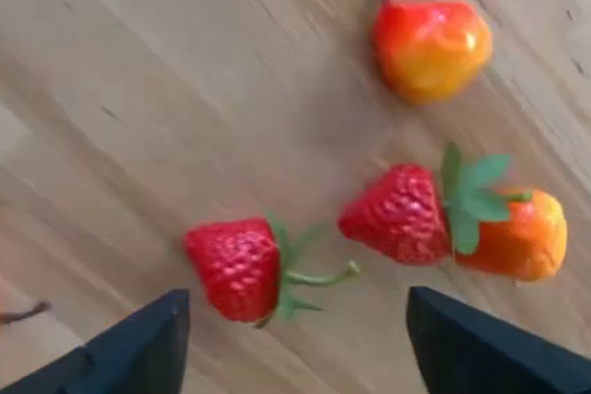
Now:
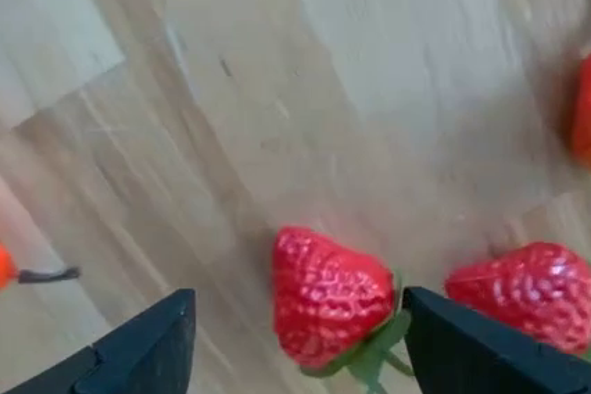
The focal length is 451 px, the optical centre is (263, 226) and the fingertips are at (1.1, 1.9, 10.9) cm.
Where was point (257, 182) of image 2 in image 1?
[163, 192]
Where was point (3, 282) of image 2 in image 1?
out of view
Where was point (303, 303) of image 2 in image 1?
[213, 274]
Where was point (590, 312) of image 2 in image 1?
[433, 204]
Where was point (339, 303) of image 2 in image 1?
[234, 261]
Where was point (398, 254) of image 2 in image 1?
[295, 209]
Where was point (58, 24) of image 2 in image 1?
out of view
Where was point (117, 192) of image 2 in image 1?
[57, 231]
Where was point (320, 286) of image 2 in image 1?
[220, 256]
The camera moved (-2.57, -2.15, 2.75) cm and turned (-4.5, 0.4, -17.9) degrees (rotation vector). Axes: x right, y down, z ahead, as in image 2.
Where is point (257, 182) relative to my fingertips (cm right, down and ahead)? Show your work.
Same point in image 1: (163, 192)
Lens distortion: small
With the camera's turn undone = (163, 192) rotated by (4.5, -0.4, 17.9) degrees = (180, 126)
Shift in x = 180 - 257 = -77 px
Pixels from centre = 180 - 263 = -83 px
Depth = (focal length · move right - pixels from centre · move ahead) / shift = (451 · (-2.57) - (-83) · 2.75) / (-77) = (-1159.07 - (-228.25)) / (-77) = -930.82 / (-77) = 12.1 cm
Right of the camera = (x - centre x) · depth / focal length = (257 - 263) · 12.1 / 451 = -0.2 cm
Down from the camera = (y - centre y) · depth / focal length = (182 - 226) · 12.1 / 451 = -1.2 cm
From the fingertips = (right, down, depth) - fingertips = (-0.2, -1.2, 12.1) - (1.1, 1.9, 10.9) = (-1.3, -3.1, 1.2) cm
Between the fingers? no
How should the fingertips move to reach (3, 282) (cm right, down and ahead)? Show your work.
Same point in image 1: out of view, so can't triangulate
Estimated depth ≈ 11.2 cm
Right of the camera = (x - centre x) · depth / focal length = (3 - 263) · 11.2 / 451 = -6.5 cm
Down from the camera = (y - centre y) · depth / focal length = (282 - 226) · 11.2 / 451 = 1.4 cm
From the fingertips = (right, down, depth) - fingertips = (-6.5, 1.4, 11.2) - (1.1, 1.9, 10.9) = (-7.6, -0.5, 0.3) cm
Between the fingers? no
